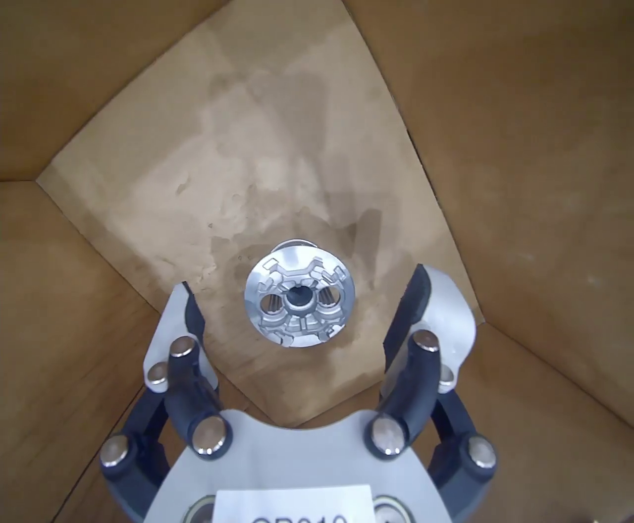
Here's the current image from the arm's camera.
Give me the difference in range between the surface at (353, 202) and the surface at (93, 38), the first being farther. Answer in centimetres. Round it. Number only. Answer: 8
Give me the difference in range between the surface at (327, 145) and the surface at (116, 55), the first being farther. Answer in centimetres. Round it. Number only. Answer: 5
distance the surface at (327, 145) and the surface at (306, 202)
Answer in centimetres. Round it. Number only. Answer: 4
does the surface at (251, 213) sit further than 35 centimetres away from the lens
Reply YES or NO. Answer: NO
